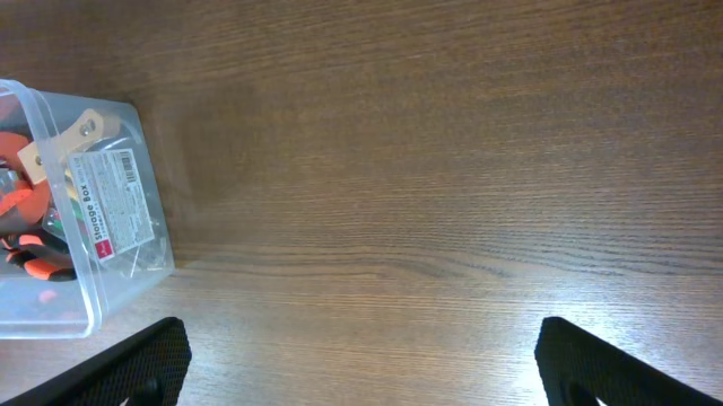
Physically, the white label is about 7.9 centimeters in length.
The container has a depth from the camera of 27.2 centimeters.
The camera is separated from the wooden handle by 27.8 centimeters.
